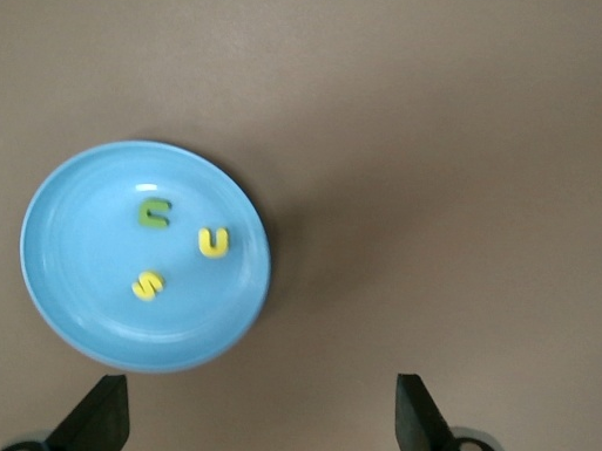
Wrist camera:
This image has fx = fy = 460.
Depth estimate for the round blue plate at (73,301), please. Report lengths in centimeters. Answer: About 38.0 cm.
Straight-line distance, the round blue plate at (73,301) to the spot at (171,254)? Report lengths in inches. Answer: Roughly 3.6 in in a straight line.
